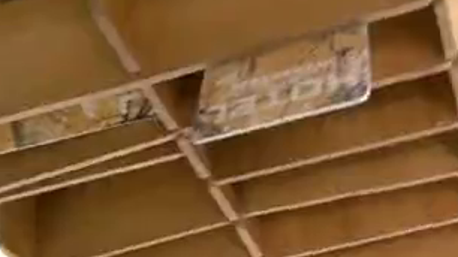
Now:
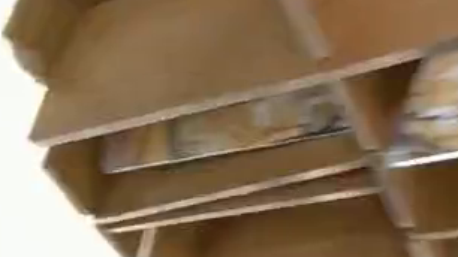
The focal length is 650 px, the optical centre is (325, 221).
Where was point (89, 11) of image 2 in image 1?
out of view
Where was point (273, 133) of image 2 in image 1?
[99, 122]
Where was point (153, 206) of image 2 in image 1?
[3, 186]
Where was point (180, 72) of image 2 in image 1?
[21, 83]
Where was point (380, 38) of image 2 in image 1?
[172, 57]
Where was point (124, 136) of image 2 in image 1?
out of view
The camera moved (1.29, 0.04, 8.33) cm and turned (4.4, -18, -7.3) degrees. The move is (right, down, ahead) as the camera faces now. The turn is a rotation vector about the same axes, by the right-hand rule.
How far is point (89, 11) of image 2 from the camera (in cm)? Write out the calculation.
In image 1: out of view, so can't triangulate
Estimated depth ≈ 21.3 cm
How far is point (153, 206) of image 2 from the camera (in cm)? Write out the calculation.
In image 1: (3, 186)
Lens distortion: small
With the camera's turn undone = (3, 186) rotated by (-4.4, 18, 7.3) degrees = (233, 213)
Shift in x = 233 − 153 = 80 px
Pixels from centre = 233 − 325 = -92 px
Depth = (focal length × move right − pixels from centre × move ahead) ÷ shift = (650 × 1.29 − (-92) × 8.33) ÷ 80 = (838.5 − (-766.36)) ÷ 80 = 1604.86 ÷ 80 = 20.1 cm
